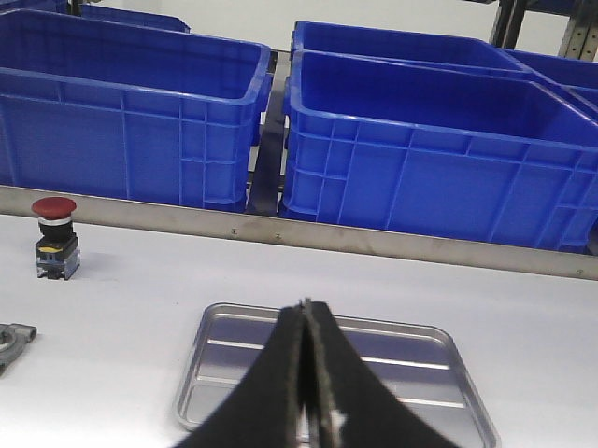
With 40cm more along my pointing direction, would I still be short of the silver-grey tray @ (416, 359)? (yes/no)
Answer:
No.
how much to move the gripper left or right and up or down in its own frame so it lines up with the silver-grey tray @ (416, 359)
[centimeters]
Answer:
Right: 10.4cm and down: 20.2cm.
